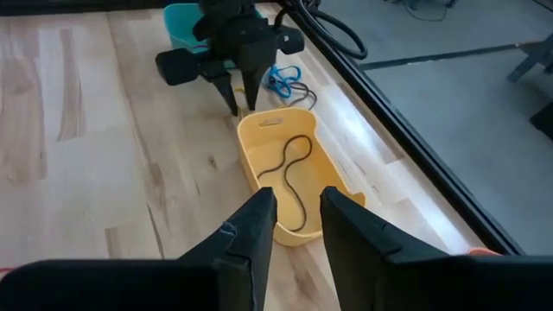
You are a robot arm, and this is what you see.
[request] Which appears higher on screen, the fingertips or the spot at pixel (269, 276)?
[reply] the fingertips
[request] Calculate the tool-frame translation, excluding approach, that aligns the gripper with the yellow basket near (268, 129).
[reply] 0.020m to the left / 0.041m down
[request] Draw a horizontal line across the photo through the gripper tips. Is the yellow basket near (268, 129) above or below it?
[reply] above
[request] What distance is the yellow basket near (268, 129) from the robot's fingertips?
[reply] 0.250m
